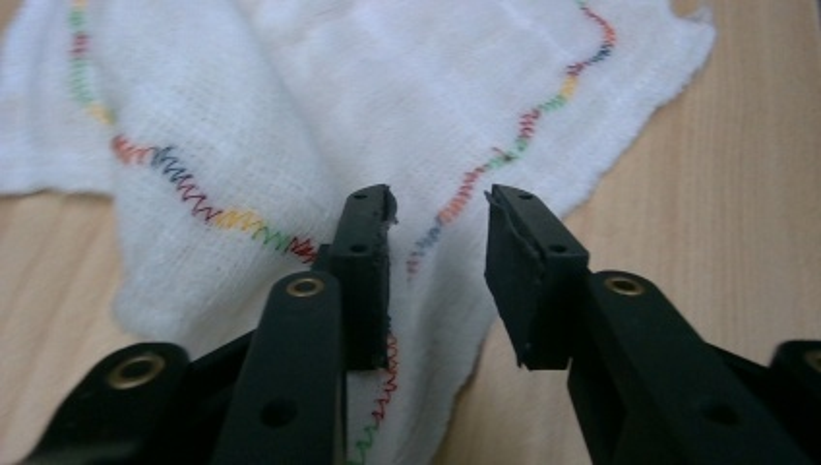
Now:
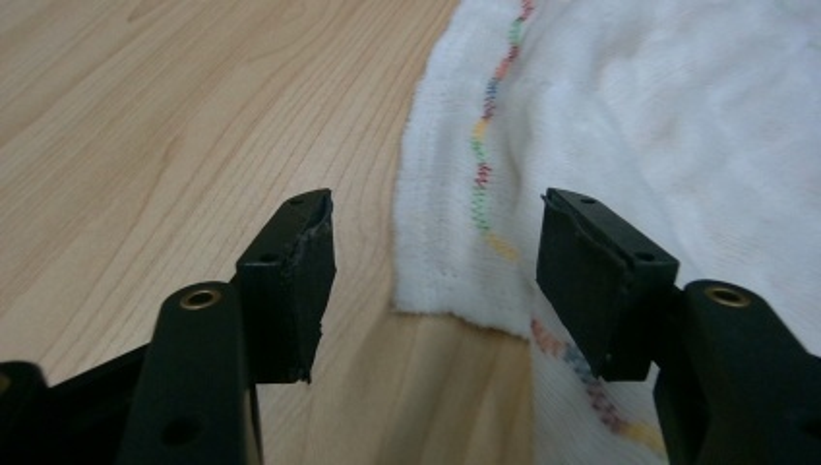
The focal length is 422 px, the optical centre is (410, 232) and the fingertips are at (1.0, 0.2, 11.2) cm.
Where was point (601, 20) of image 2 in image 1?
out of view
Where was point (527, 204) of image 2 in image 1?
[92, 47]
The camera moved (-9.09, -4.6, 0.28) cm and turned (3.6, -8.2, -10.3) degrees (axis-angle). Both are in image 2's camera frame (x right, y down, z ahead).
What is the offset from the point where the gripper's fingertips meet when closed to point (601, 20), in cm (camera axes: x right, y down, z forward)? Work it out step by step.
Match in image 1: out of view, so can't triangulate
Depth ≈ 17.6 cm
Right of the camera ≈ 8.0 cm
Down from the camera ≈ -9.0 cm
From the fingertips = (right, down, depth) - fingertips = (8.0, -9.0, 17.6) - (1.0, 0.2, 11.2) = (7.0, -9.2, 6.4) cm
Between the fingers? no
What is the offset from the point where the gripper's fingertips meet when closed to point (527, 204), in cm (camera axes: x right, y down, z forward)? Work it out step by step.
Match in image 1: (92, 47)
Lens distortion: small
With the camera's turn undone = (92, 47) rotated by (-3.6, 8.2, 10.3) degrees = (215, 49)
Disparity in x = 215 - 527 = -312 px
Pixels from centre = 215 - 410 = -195 px
Depth = (focal length * move right - pixels from centre * move ahead) / disparity = (422 * (-9.09) - (-195) * 0.28) / (-312) = (-3835.98 - (-54.6)) / (-312) = -3781.38 / (-312) = 12.1 cm
Right of the camera = (x - centre x) * depth / focal length = (527 - 410) * 12.1 / 422 = 3.4 cm
Down from the camera = (y - centre y) * depth / focal length = (204 - 232) * 12.1 / 422 = -0.8 cm
From the fingertips = (right, down, depth) - fingertips = (3.4, -0.8, 12.1) - (1.0, 0.2, 11.2) = (2.4, -1.0, 0.9) cm
Between the fingers? maybe
